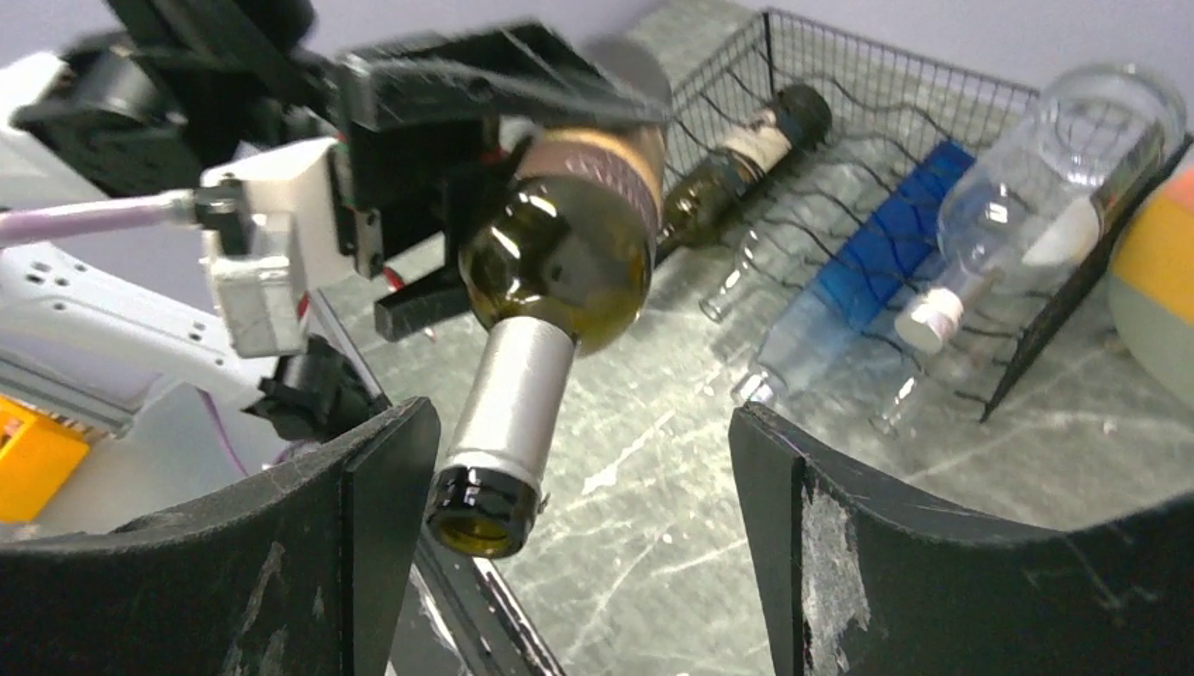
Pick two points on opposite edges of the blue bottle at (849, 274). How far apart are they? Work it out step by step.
True size ≈ 6.0 cm
Edge pixels: (830, 257), (884, 306)
Apparent size = √((884 - 830)² + (306 - 257)²) = 73 px
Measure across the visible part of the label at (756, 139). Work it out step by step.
True size ≈ 5.1 cm
Edge pixels: (743, 126), (778, 161)
Apparent size = √((778 - 743)² + (161 - 126)²) = 49 px
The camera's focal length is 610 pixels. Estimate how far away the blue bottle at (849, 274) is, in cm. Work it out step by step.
Distance = focal length × true size / apparent size = 610 × 6.0 / 73 = 50.1 cm
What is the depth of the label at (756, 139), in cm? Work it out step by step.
Distance = focal length × true size / apparent size = 610 × 5.1 / 49 = 63.5 cm
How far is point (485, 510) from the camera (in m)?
0.15
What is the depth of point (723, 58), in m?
0.82
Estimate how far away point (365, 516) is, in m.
0.10
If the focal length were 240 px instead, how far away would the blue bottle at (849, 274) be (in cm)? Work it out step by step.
Distance = focal length × true size / apparent size = 240 × 6.0 / 73 = 19.7 cm
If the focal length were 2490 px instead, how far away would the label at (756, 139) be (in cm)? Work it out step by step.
Distance = focal length × true size / apparent size = 2490 × 5.1 / 49 = 259.2 cm
